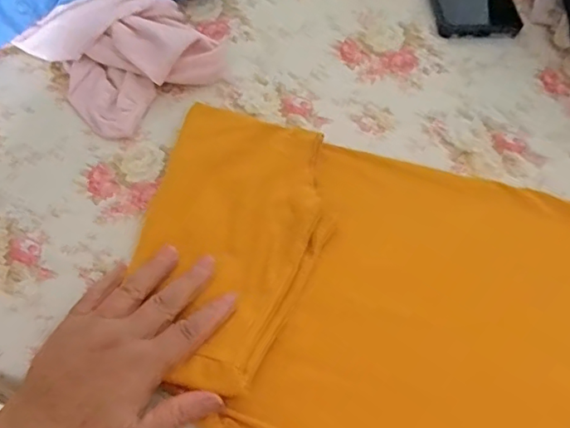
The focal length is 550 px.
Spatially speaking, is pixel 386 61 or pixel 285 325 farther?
pixel 386 61

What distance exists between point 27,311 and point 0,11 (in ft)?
1.02

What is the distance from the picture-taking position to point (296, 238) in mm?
428

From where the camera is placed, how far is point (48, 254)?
412 mm

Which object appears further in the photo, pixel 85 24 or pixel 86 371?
pixel 85 24

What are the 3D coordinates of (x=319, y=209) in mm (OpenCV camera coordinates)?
(22, -2, 444)

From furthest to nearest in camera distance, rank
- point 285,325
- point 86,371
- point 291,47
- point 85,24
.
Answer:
1. point 291,47
2. point 85,24
3. point 285,325
4. point 86,371

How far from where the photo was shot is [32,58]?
52.0 cm

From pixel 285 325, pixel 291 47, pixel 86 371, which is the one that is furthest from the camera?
pixel 291 47

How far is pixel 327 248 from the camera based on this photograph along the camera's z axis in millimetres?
428

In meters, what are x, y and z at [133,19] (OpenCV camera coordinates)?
(-0.145, -0.180, 0.511)

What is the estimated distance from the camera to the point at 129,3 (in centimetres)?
51.8

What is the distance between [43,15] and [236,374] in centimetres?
41.4

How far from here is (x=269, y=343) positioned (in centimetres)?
38.3

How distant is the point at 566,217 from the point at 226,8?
0.37 metres

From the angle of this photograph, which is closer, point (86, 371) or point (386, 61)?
point (86, 371)

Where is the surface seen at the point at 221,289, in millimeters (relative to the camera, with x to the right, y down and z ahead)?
(-49, 56, 394)

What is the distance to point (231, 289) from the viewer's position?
39.6cm

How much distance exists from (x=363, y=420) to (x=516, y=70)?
37.2cm

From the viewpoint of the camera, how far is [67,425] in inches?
12.32

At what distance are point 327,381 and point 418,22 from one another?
38.5cm

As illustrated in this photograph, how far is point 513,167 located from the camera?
0.51m

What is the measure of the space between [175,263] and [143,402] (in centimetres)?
10.5
